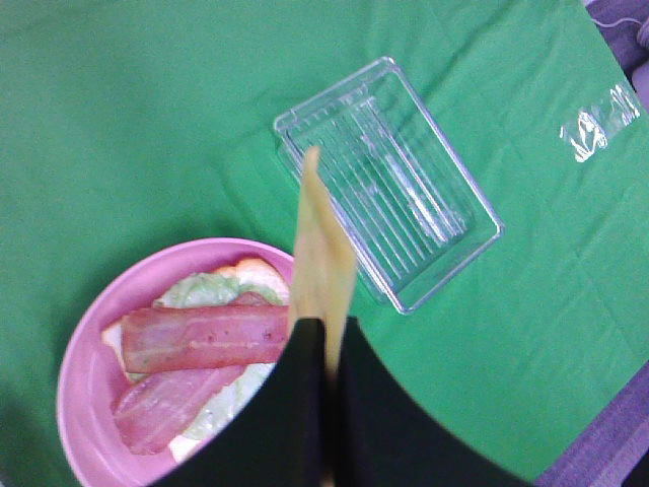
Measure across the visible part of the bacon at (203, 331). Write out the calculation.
Physical span ≈ 4.2 cm
Edges: (202, 307), (205, 367)
Span in pixels = √((205 - 202)² + (367 - 307)²) = 60 px
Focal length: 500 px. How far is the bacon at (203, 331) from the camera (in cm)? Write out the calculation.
Distance = focal length × physical span / span in pixels = 500 × 4.2 / 60 = 35.0 cm
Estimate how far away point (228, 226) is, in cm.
41.6
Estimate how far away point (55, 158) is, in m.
0.382
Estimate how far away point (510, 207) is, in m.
0.523
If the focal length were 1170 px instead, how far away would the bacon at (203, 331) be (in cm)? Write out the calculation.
Distance = focal length × physical span / span in pixels = 1170 × 4.2 / 60 = 81.9 cm
